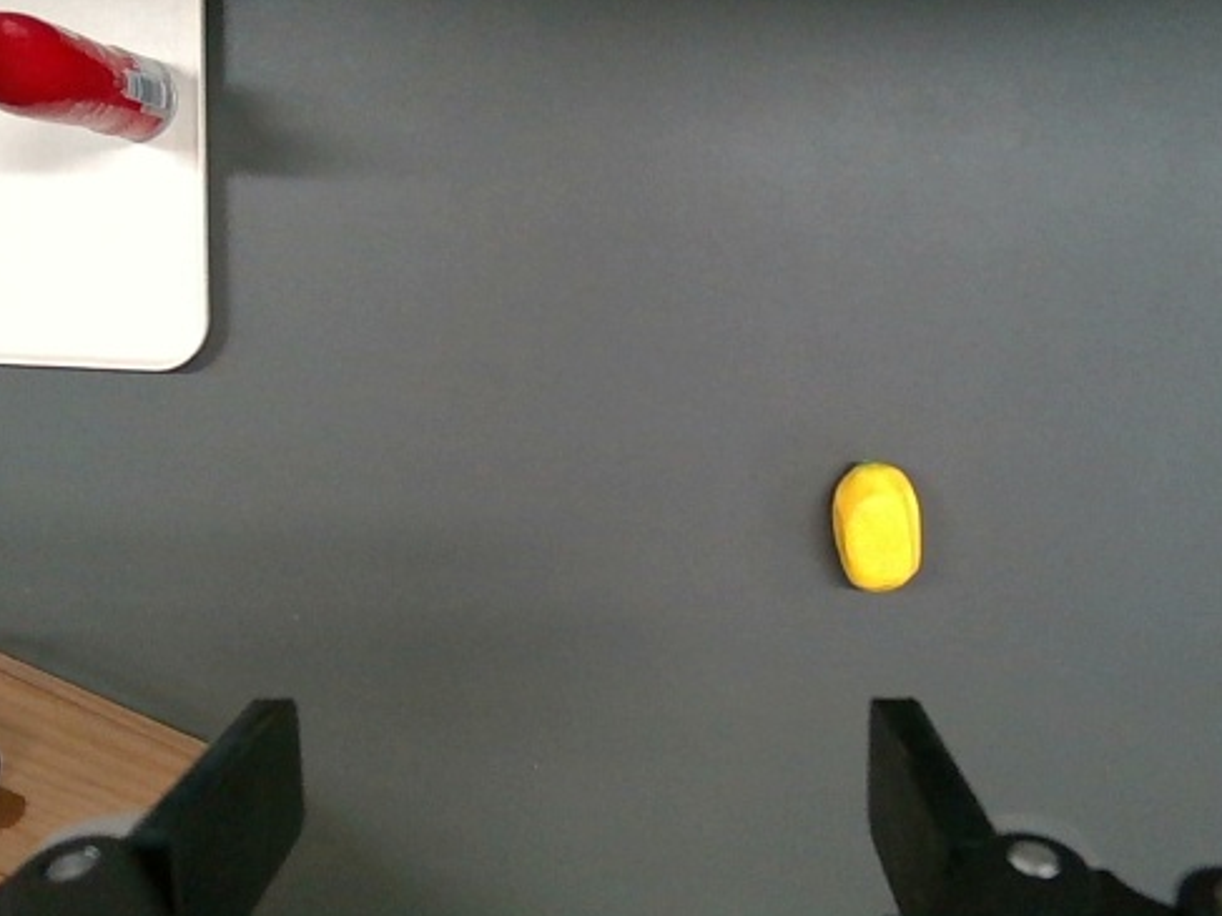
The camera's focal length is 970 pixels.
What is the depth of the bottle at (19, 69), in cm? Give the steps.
Physical span ≈ 4.9 cm
Opposite edges: (5, 110), (38, 18)
Span in the image = √((38 - 5)² + (110 - 18)²) = 98 px
Distance from the camera = focal length · physical span / span in the image = 970 · 4.9 / 98 = 48.5 cm
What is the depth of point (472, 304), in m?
0.61
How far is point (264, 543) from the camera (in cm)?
63.4
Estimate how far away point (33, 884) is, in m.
0.09
